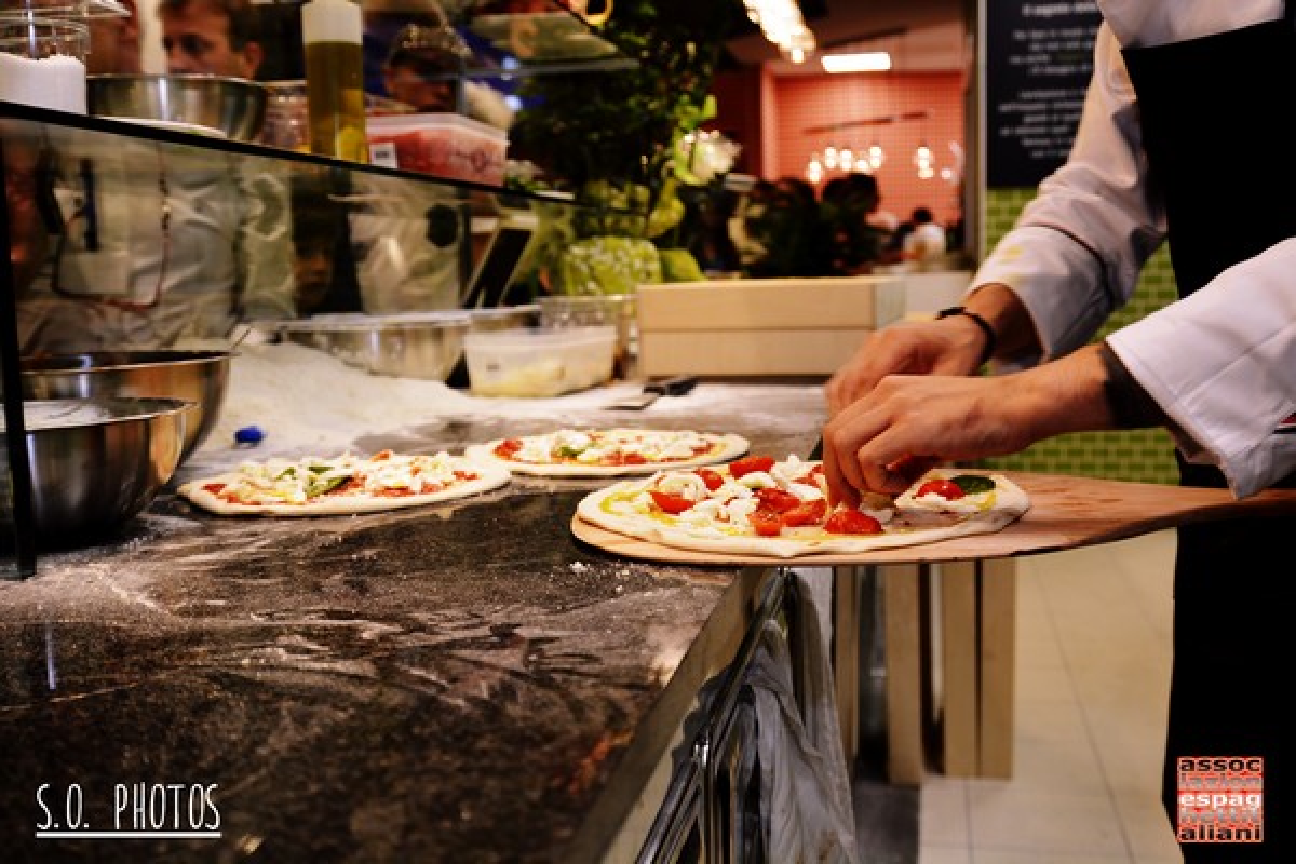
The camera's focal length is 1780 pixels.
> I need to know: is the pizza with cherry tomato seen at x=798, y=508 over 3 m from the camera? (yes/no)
no
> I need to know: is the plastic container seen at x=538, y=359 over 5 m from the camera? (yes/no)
no
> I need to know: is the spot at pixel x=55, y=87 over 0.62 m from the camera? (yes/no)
yes
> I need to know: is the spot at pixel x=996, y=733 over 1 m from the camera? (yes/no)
yes
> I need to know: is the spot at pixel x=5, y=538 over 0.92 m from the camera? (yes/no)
yes
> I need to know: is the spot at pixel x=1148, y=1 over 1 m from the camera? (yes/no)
yes
